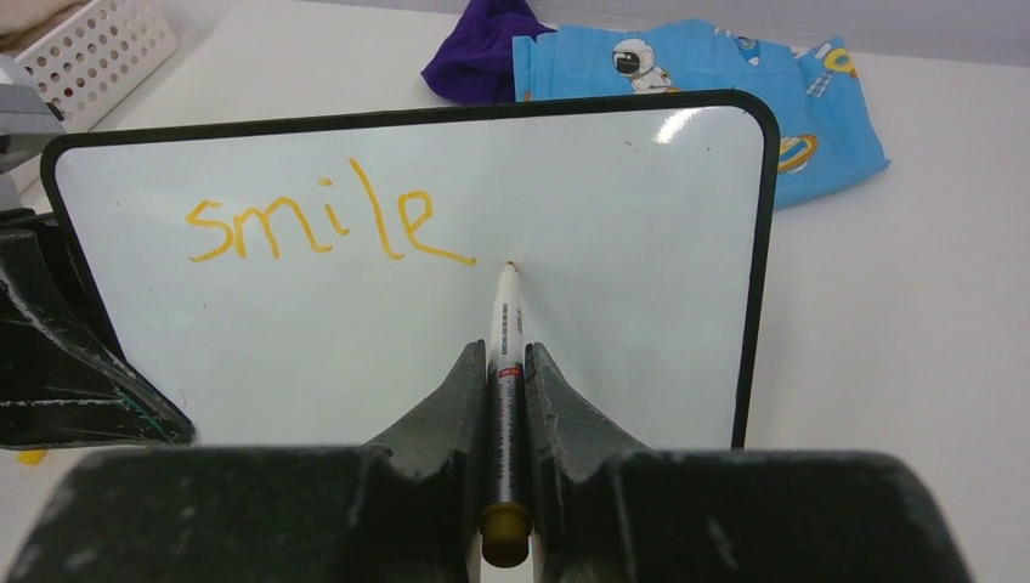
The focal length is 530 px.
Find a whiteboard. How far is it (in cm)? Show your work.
Position in the image: (298, 333)
Endpoints: (103, 307), (762, 267)
Size in the image = √((762 - 103)² + (307 - 267)²) = 660 px
Real size ≈ 29.3 cm
Distance = focal length × real size / size in the image = 530 × 29.3 / 660 = 23.5 cm
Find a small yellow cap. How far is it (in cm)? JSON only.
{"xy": [505, 521], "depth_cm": 8.9}
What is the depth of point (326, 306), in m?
0.233
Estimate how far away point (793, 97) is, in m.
0.432
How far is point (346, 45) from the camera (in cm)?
56.3
